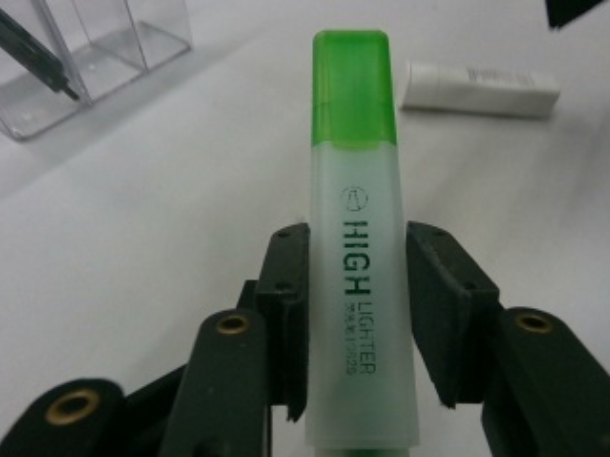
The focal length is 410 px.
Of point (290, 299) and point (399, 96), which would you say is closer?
point (290, 299)

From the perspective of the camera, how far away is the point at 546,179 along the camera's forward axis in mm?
209

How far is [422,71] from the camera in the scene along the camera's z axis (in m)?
0.224

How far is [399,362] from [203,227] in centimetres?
13.0

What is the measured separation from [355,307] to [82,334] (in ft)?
0.404

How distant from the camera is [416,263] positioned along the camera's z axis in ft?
0.279

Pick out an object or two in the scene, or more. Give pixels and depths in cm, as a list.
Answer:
- white eraser-like stick (477, 88): 22.3 cm
- organizer (63, 65): 21.8 cm

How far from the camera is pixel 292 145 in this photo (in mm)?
223

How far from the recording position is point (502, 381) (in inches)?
2.58

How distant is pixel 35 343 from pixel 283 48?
0.746 ft

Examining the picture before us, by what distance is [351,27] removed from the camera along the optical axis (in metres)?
0.304

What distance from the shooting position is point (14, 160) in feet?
0.706

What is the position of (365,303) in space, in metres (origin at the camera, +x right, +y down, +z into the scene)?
(0.012, 0.015, 0.080)

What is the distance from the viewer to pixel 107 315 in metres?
0.162

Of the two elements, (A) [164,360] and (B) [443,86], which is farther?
(B) [443,86]

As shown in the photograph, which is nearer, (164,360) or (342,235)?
(342,235)

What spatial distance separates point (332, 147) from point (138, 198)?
0.138 m

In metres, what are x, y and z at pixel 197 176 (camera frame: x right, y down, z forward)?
(-0.054, -0.026, 0.209)
